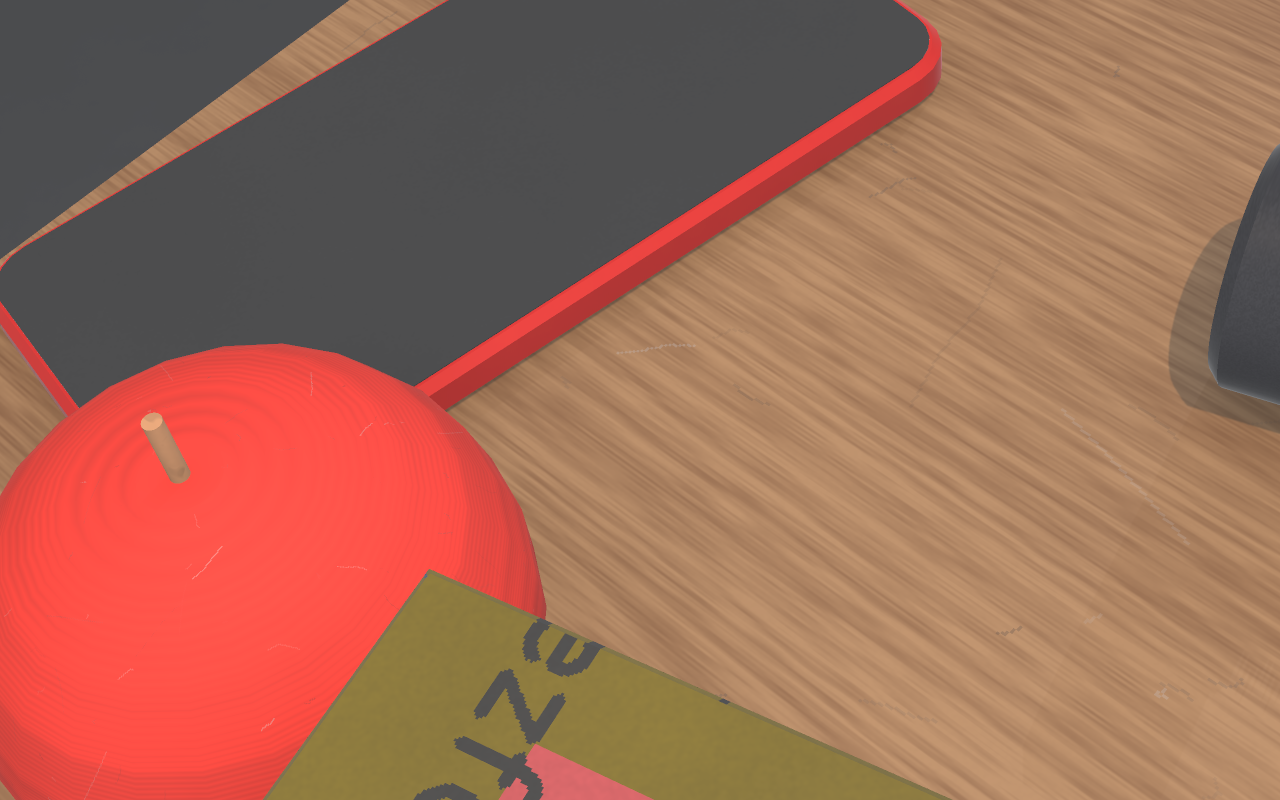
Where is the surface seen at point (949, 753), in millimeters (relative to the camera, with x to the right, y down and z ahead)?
(41, 47, 277)

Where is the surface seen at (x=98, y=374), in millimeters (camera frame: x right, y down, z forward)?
(-86, -4, 329)

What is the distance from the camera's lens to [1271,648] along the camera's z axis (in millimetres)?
281

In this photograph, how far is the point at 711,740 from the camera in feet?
0.632

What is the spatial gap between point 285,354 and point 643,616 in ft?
0.230

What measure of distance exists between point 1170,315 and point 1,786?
0.612 feet

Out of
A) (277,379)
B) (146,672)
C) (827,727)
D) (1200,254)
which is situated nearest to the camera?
(146,672)

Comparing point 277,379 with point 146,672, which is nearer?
point 146,672

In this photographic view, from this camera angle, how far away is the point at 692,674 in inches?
11.43

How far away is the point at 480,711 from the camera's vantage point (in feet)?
0.649

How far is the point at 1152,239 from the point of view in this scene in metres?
0.327

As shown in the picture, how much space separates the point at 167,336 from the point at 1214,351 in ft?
0.531

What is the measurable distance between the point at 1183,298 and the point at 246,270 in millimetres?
150

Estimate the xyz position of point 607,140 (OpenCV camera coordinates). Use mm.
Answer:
(-5, -43, 346)

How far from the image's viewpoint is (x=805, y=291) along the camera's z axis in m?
0.330

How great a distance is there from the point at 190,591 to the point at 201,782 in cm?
2.1

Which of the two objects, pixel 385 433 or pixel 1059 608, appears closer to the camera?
pixel 385 433

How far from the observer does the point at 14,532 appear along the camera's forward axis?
0.798ft

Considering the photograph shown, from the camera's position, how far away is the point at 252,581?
23.1 cm

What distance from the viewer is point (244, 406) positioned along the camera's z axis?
0.245 metres

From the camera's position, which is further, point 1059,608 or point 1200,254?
point 1200,254

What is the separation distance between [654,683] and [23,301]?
182mm

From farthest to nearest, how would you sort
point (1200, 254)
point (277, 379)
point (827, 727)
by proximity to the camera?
point (1200, 254), point (827, 727), point (277, 379)
